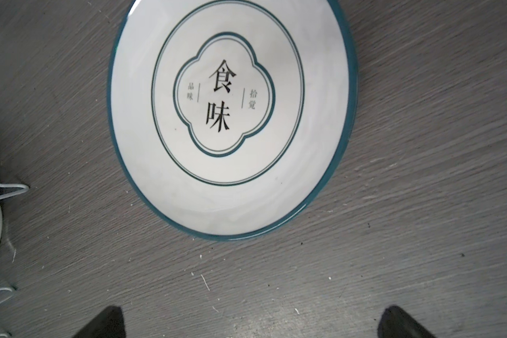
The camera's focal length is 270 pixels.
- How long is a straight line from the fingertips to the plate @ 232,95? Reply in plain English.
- The plate @ 232,95 lies roughly 0.160 metres from the fingertips.
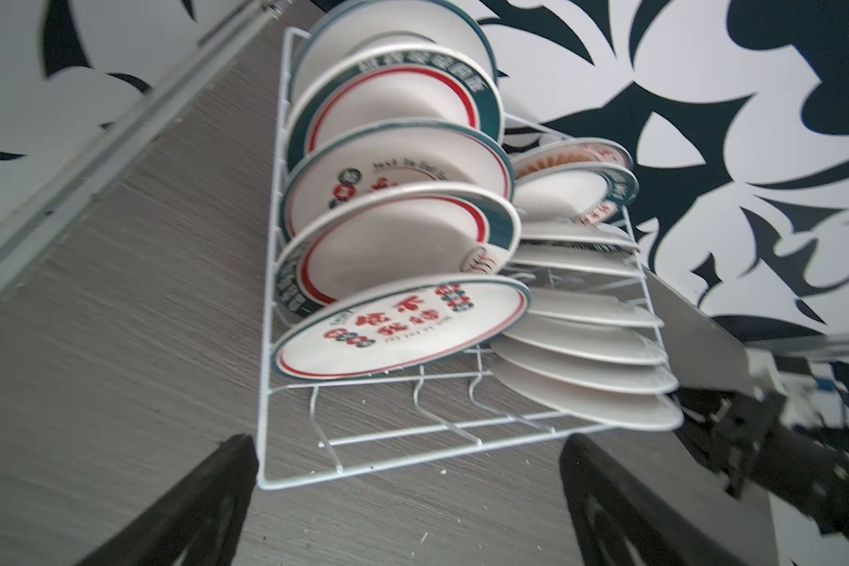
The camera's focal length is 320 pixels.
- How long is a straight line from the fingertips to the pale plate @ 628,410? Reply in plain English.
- The pale plate @ 628,410 lies roughly 0.253 metres from the fingertips.
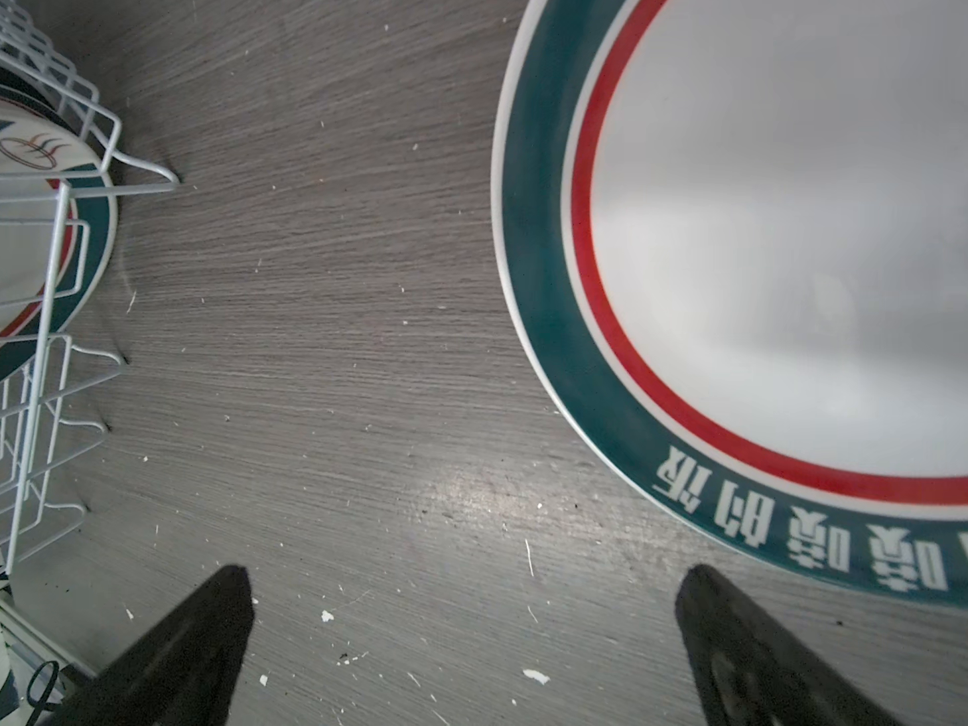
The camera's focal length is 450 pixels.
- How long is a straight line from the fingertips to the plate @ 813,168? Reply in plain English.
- The plate @ 813,168 lies roughly 0.123 metres from the fingertips.
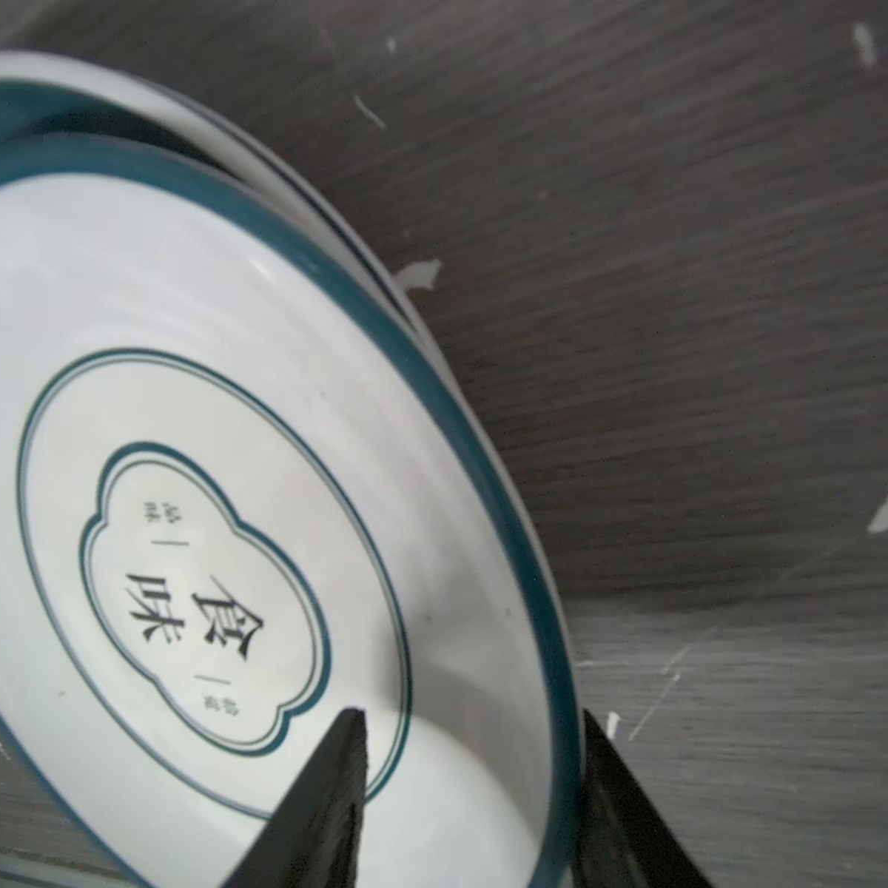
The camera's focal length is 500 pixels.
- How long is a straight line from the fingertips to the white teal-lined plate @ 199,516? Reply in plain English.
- The white teal-lined plate @ 199,516 lies roughly 0.075 metres from the fingertips.
